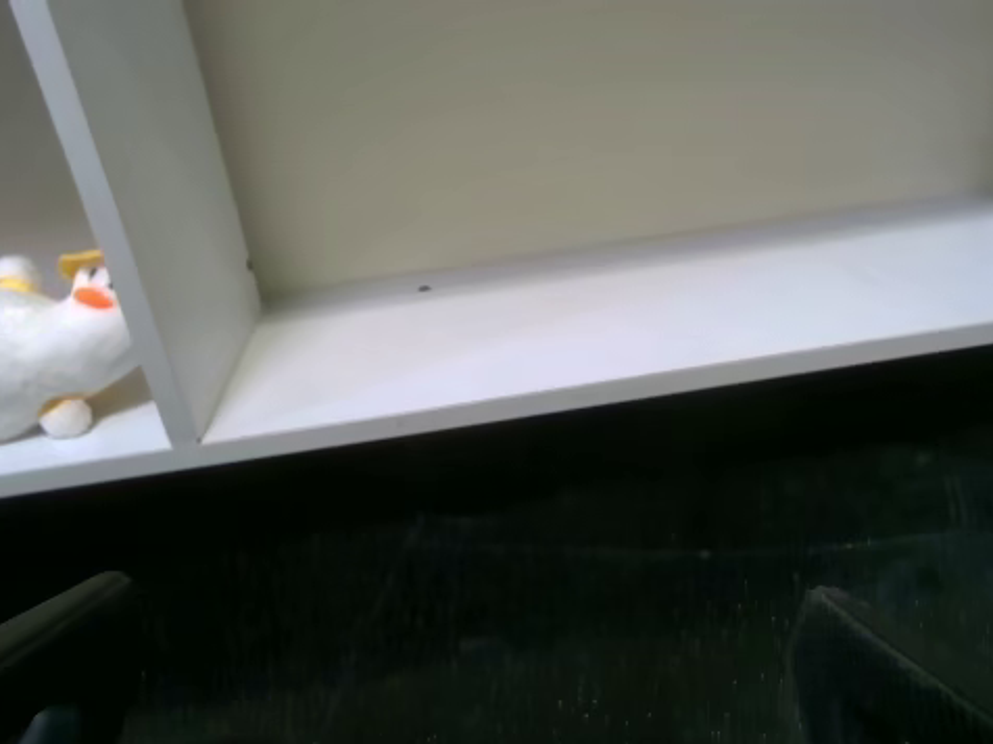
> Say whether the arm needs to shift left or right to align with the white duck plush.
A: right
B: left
B: left
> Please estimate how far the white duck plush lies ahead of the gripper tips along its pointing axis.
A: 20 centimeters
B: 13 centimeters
A: 20 centimeters
